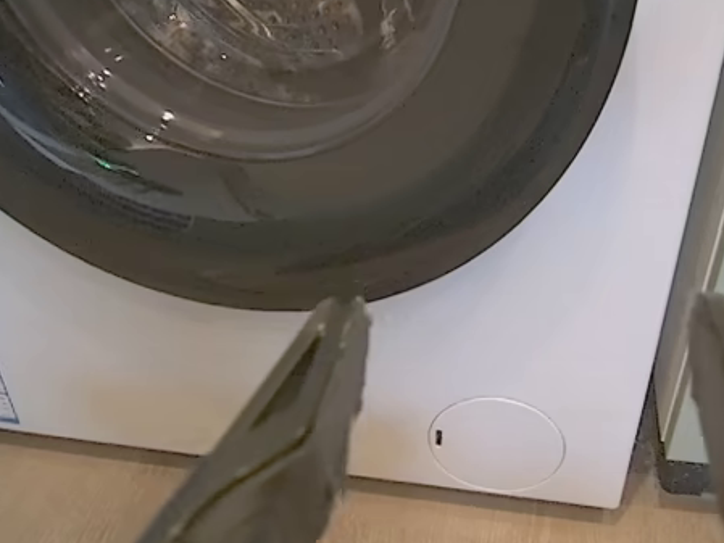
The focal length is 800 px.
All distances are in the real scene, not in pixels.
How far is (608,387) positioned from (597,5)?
317 mm

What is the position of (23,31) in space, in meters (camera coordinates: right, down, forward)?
(-0.215, -0.156, 0.545)

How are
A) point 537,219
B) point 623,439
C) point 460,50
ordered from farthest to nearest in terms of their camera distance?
point 623,439 → point 537,219 → point 460,50

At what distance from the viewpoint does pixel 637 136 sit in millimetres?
478

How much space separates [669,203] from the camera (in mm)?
502

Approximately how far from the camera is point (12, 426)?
788mm

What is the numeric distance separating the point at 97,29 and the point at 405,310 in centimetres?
28.2

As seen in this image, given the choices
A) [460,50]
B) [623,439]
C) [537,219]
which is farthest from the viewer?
[623,439]

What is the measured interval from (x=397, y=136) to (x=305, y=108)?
0.071m

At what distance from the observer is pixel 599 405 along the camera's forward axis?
2.027ft

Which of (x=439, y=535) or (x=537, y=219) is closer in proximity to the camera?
(x=537, y=219)

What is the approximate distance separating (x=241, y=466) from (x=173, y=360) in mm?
614

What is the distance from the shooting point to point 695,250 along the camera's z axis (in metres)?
0.533

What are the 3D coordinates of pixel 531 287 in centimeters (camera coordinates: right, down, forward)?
(12.0, 1.2, 56.3)

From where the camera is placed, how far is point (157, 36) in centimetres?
54.3

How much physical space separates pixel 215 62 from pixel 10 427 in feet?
1.405

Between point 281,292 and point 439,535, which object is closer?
point 281,292

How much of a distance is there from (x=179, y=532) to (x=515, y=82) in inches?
15.77

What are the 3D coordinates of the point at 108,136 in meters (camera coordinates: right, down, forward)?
(-0.167, -0.092, 0.566)

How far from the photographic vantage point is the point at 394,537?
705mm

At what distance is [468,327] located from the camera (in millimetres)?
597

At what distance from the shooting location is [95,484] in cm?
77.3
